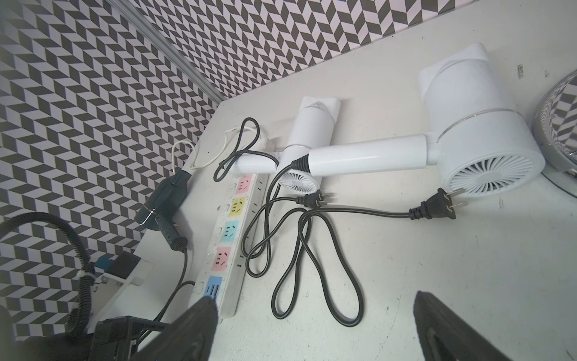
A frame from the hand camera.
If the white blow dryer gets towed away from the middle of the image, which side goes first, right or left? right
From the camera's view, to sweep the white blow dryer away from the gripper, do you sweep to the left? no
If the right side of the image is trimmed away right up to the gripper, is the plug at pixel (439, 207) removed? yes
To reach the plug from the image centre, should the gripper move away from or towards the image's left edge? away from
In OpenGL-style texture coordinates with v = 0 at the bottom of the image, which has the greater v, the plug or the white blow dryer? the white blow dryer
